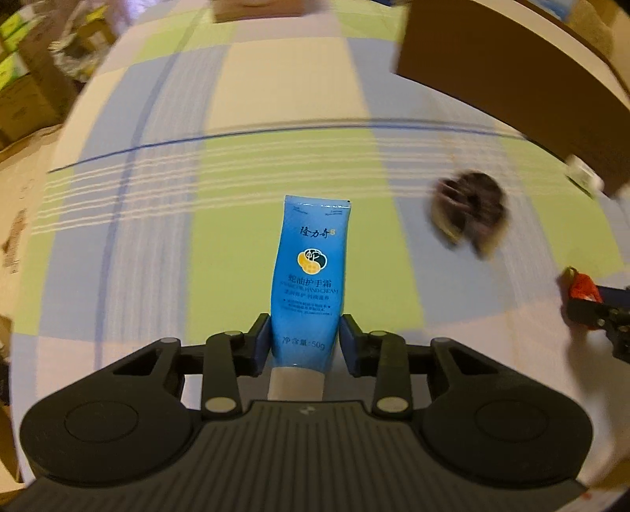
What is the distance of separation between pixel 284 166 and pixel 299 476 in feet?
0.685

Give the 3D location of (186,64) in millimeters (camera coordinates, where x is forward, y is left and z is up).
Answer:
(278, 145, 221)

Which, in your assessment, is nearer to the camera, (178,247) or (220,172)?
(178,247)

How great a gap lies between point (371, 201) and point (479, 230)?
0.081 m

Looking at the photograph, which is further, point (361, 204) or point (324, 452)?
point (361, 204)

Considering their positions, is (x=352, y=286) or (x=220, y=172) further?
(x=220, y=172)

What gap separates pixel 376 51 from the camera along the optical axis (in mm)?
291

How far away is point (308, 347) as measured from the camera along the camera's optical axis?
146mm

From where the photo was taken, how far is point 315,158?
0.224 meters

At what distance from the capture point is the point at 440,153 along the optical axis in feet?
0.757

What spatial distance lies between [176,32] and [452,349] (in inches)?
19.36

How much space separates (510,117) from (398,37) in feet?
0.621

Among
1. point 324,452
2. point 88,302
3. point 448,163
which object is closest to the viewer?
point 324,452

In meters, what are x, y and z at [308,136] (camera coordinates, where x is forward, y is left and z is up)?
(0.232, 0.000, 0.094)

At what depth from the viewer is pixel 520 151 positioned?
9.43 inches

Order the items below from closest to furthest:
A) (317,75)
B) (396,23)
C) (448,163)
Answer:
(448,163)
(317,75)
(396,23)

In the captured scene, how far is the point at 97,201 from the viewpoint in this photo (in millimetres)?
207

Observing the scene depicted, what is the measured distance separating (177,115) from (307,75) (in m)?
0.138

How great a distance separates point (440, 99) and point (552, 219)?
168 mm

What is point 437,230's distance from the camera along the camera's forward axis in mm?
200

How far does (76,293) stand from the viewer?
17.4 centimetres

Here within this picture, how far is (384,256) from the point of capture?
0.191 meters

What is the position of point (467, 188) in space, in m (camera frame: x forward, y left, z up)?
(0.179, -0.111, 0.043)
